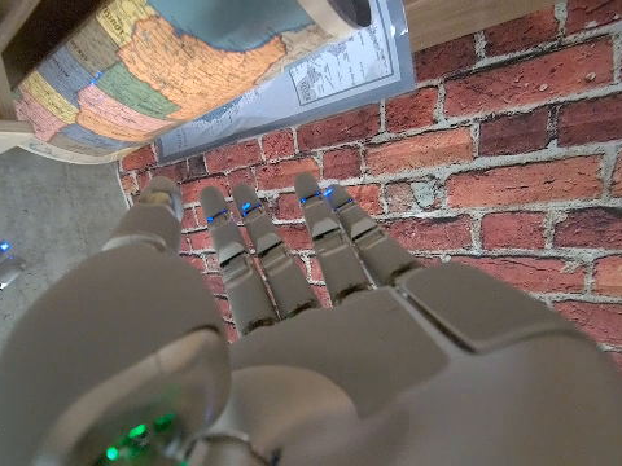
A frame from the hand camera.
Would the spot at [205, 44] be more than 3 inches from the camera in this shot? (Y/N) Y
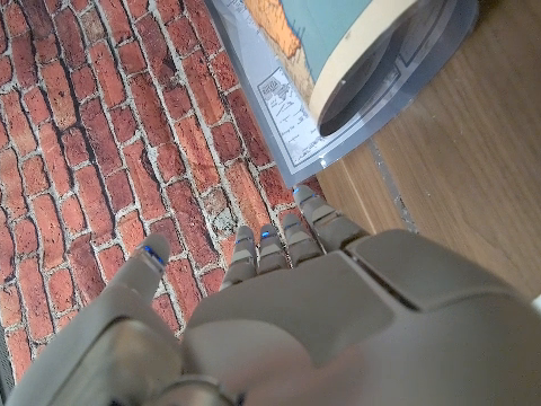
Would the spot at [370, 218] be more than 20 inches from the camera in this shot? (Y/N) N
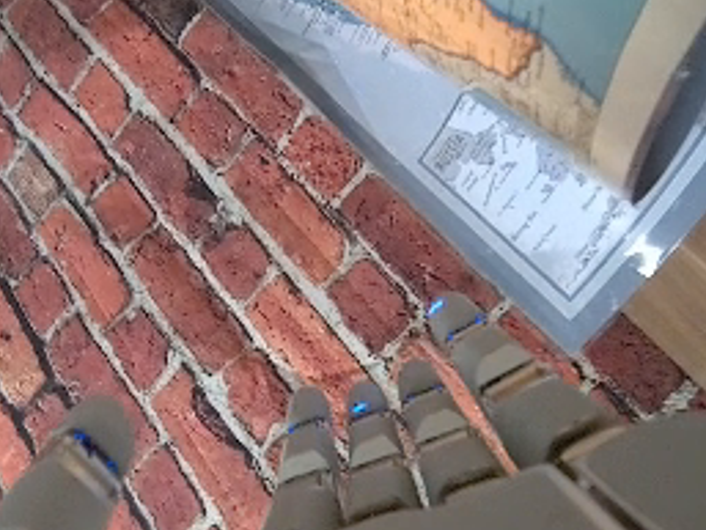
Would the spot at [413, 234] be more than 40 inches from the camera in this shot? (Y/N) N
